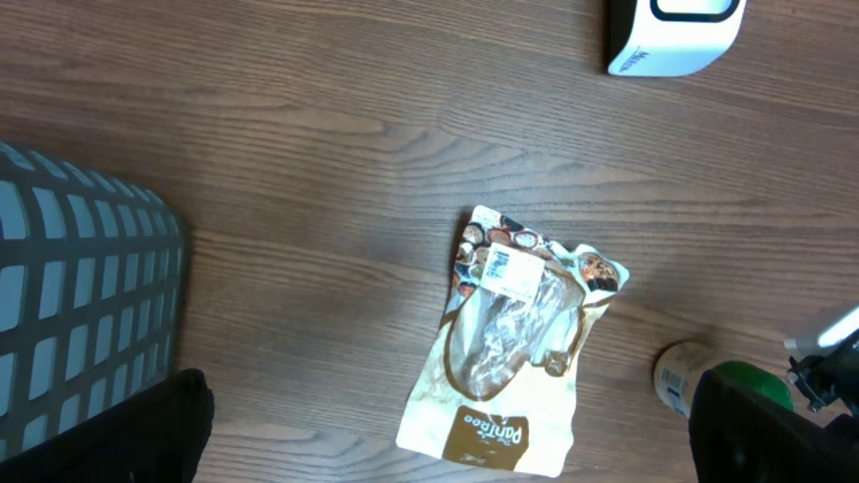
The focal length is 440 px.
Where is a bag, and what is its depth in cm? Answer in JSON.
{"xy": [517, 342], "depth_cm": 38.2}
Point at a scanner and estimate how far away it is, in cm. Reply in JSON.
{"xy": [671, 30], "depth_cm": 34.0}
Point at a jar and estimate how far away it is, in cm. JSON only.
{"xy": [682, 376], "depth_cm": 37.4}
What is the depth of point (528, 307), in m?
0.373
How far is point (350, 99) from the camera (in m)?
0.383
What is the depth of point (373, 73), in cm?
38.4
